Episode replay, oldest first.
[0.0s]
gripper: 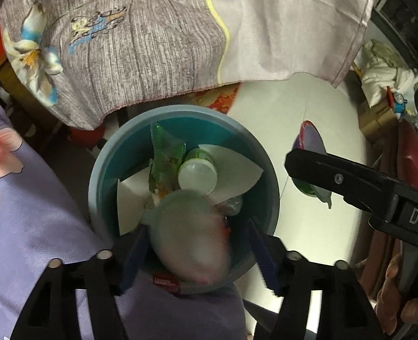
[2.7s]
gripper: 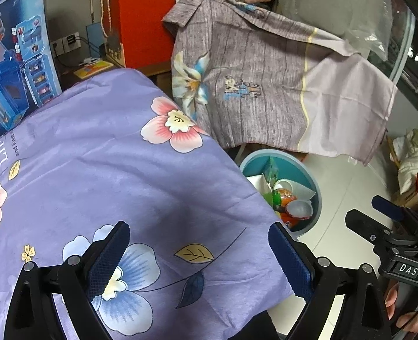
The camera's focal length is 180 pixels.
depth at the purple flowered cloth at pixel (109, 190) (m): 0.261
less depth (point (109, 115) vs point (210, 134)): point (109, 115)
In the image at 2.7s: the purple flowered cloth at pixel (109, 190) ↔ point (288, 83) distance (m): 0.631
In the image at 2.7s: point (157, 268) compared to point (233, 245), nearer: point (157, 268)
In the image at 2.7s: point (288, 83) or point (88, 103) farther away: point (288, 83)
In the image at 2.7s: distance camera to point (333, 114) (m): 0.520
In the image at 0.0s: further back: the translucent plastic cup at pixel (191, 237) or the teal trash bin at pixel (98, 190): teal trash bin
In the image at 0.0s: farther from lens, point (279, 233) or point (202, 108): point (279, 233)
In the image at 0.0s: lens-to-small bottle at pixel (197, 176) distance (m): 0.238
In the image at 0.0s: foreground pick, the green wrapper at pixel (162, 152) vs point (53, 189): point (53, 189)
